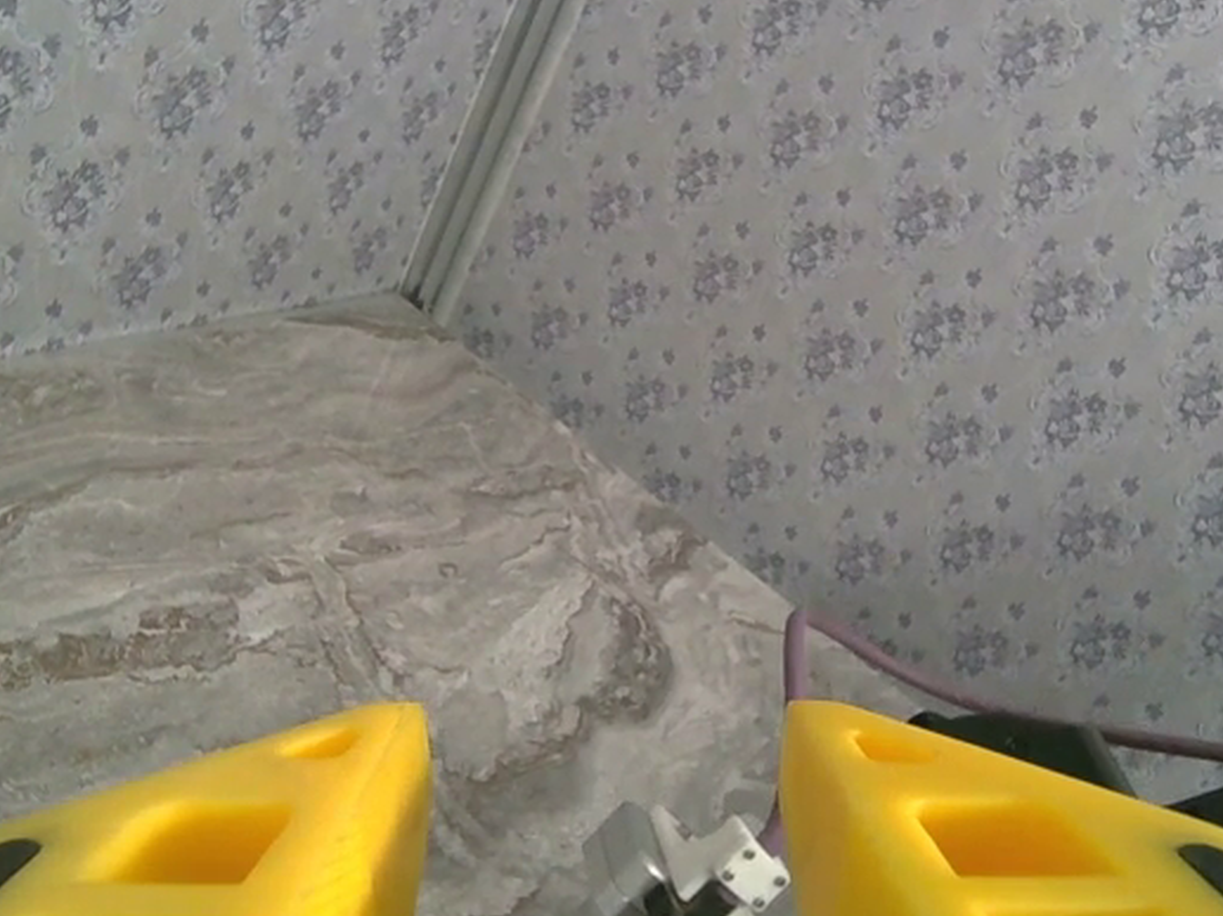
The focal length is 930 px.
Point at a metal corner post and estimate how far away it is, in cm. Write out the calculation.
Pixel: (507, 95)
Edge pixels: (490, 55), (553, 82)
Span in pixels = √((553 - 490)² + (82 - 55)²) = 69 px
Actual span ≈ 5.9 cm
Depth = focal length × actual span / span in pixels = 930 × 5.9 / 69 = 79.5 cm
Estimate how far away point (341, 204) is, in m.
0.769
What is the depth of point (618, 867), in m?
0.295
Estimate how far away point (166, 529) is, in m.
0.513
